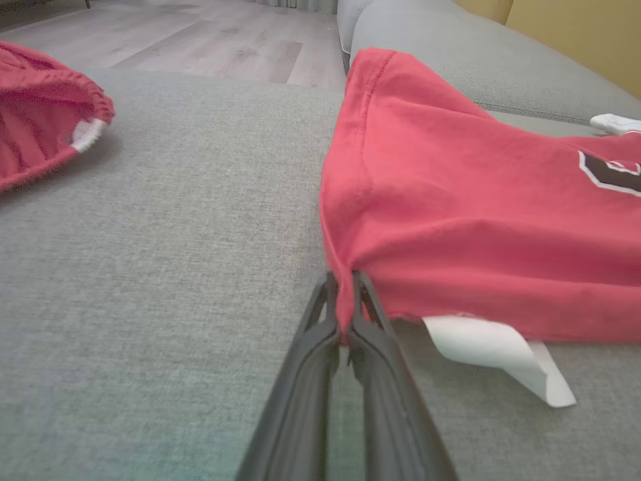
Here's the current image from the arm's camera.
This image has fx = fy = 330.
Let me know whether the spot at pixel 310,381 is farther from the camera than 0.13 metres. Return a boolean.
false
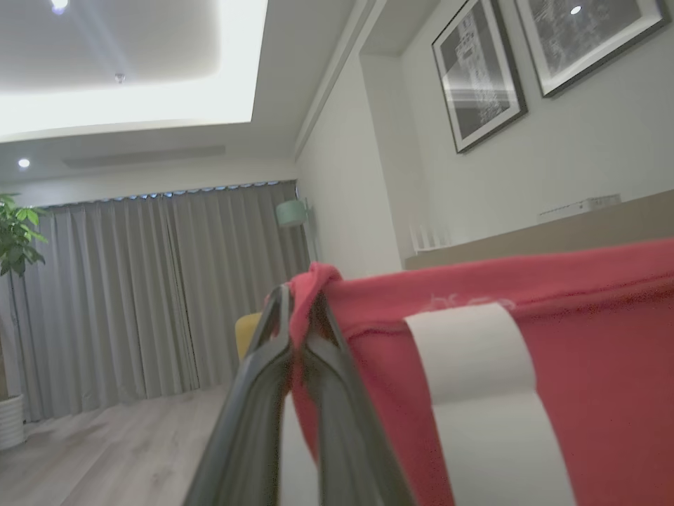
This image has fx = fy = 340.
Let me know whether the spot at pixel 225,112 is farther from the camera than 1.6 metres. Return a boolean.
true
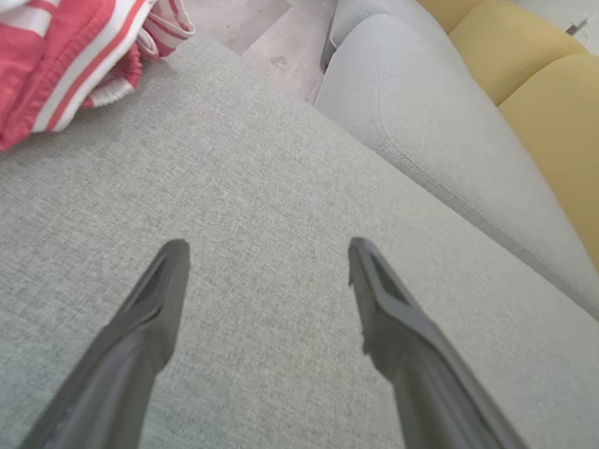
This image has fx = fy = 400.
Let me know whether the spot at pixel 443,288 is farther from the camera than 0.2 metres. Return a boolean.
true
